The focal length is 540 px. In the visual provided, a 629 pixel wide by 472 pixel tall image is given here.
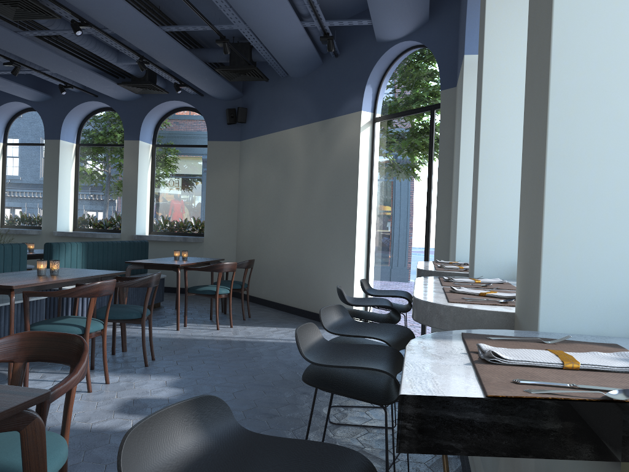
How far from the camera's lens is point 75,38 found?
7.15 metres

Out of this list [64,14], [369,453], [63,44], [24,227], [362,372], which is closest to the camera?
[362,372]

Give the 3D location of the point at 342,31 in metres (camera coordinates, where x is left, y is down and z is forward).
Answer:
(-0.36, -2.62, 6.98)

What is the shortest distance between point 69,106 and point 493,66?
910cm

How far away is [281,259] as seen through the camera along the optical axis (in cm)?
811

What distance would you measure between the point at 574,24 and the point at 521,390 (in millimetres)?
924

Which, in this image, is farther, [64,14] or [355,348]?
[64,14]

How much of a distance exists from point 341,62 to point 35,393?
20.4 feet

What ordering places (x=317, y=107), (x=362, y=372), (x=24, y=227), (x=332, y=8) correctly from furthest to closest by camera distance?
(x=24, y=227), (x=317, y=107), (x=332, y=8), (x=362, y=372)

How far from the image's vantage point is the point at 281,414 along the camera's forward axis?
357cm

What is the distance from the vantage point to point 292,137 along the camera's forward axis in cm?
793

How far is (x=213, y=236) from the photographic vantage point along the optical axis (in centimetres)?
946

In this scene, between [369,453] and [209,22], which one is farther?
[209,22]

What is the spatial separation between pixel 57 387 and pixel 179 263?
4.87m

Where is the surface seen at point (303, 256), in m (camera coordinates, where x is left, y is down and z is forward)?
(0.15, 0.29, 7.60)

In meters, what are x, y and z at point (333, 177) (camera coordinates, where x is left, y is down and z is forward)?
(-0.24, -0.76, 7.06)

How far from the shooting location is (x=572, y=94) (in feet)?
4.17

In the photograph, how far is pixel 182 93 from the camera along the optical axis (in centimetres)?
957

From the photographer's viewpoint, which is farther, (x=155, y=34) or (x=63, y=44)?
(x=63, y=44)

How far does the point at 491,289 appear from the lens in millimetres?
2269

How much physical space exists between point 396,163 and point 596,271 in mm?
5207

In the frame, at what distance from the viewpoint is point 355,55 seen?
6.73 meters

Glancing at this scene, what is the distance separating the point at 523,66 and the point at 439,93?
311 centimetres
